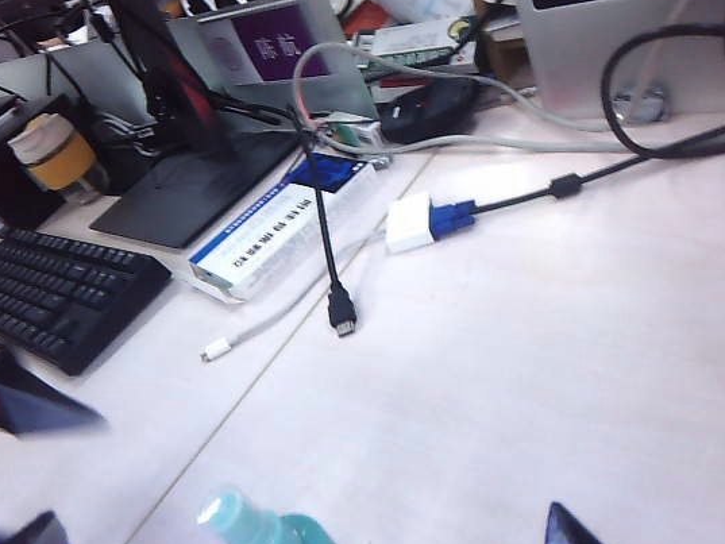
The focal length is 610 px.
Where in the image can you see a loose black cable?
(331, 261)

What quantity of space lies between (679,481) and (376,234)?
0.319 metres

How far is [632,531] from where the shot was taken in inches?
11.26

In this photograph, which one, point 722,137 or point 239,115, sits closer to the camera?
point 722,137

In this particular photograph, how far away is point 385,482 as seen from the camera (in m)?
0.359

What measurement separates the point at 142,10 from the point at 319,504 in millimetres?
542

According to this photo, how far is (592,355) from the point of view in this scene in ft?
1.202

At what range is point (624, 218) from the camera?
0.439 meters

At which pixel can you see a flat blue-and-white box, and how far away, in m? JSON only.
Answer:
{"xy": [282, 224], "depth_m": 0.584}

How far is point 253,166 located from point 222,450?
401mm

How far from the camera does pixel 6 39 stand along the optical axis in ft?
4.026

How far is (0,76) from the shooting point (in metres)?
1.108

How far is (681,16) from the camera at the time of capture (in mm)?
438

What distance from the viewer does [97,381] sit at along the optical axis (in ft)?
1.825

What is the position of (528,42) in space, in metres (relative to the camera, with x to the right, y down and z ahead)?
(0.143, -0.197, 0.530)

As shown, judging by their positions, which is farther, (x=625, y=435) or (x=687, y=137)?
(x=687, y=137)

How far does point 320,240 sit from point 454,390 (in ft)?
0.785

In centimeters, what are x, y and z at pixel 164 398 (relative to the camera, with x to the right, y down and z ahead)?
(-16.1, 10.3, 50.0)

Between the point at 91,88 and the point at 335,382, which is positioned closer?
the point at 335,382

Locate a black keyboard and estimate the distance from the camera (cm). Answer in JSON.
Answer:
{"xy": [43, 296], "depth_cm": 65.3}
